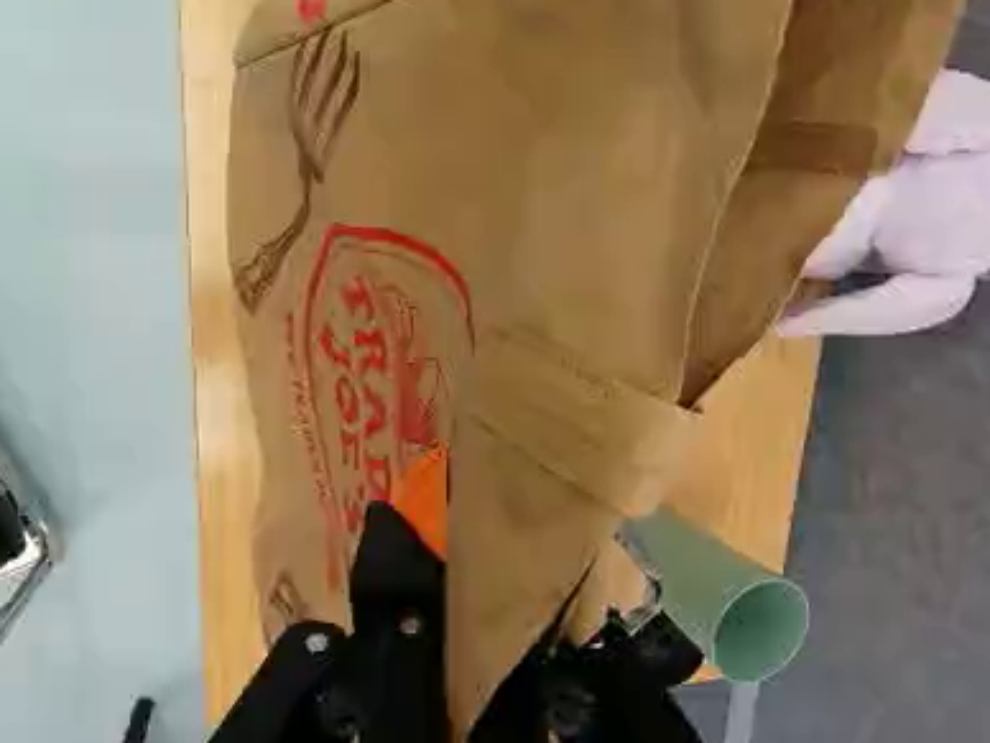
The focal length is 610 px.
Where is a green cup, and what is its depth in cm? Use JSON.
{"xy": [774, 611], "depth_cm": 48.7}
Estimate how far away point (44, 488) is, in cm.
111.1
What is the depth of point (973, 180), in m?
0.425
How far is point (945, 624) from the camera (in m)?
0.555
